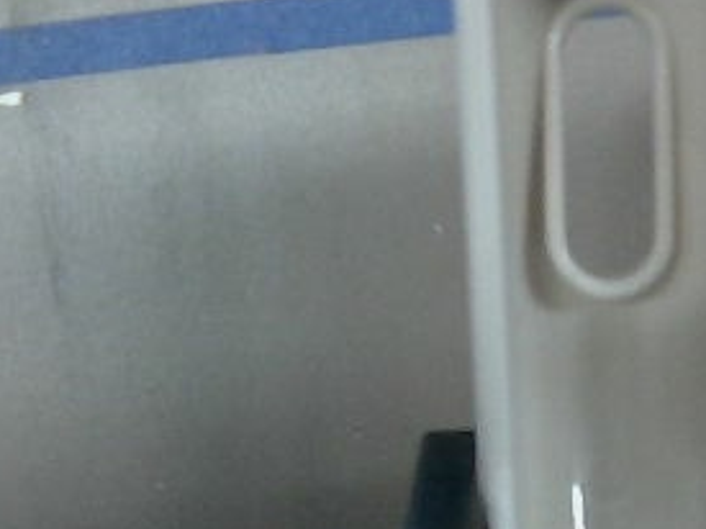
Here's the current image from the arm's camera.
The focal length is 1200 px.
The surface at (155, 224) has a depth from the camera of 8.9 in.
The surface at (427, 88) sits 8.4 in from the camera.
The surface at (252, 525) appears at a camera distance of 8.9 in.
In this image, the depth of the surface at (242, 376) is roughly 8.8 in.
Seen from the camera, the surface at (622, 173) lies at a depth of 8.2 in.
